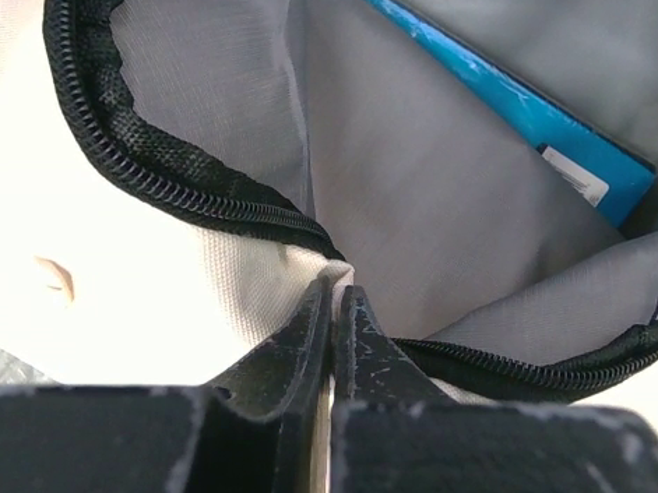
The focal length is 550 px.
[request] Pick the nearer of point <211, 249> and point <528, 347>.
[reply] point <211, 249>
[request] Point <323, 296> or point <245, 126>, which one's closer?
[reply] point <323, 296>
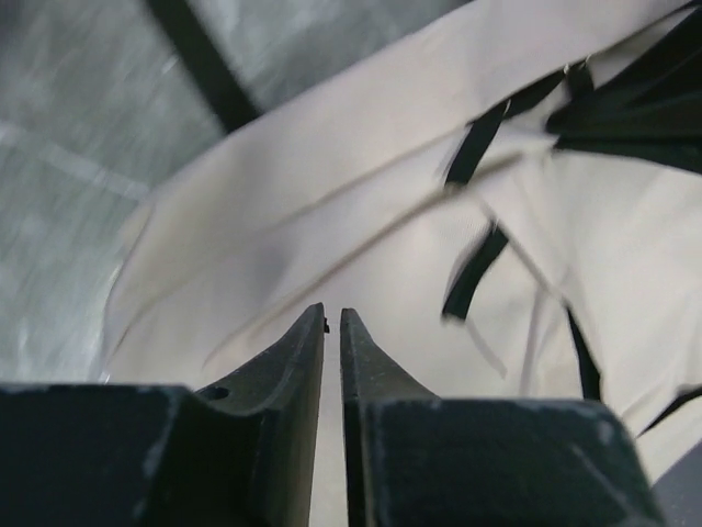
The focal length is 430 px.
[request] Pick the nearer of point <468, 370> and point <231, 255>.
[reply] point <231, 255>
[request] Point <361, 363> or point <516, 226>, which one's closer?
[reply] point <361, 363>
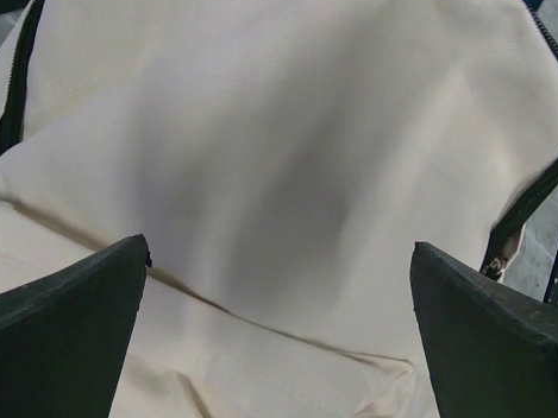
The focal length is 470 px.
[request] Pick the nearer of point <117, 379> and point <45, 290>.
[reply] point <45, 290>
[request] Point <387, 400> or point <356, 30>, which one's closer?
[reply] point <356, 30>
